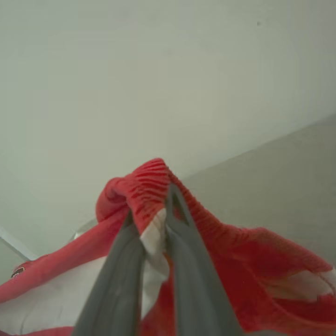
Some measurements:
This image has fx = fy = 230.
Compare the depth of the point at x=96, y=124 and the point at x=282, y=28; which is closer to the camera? Looks like the point at x=282, y=28.
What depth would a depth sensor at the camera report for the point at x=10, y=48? The depth is 633 mm.
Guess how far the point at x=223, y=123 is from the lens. Its depth is about 584 mm.
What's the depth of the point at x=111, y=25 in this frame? The depth is 570 mm.
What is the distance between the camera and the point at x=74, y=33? The camera is 607 mm from the point at x=74, y=33.
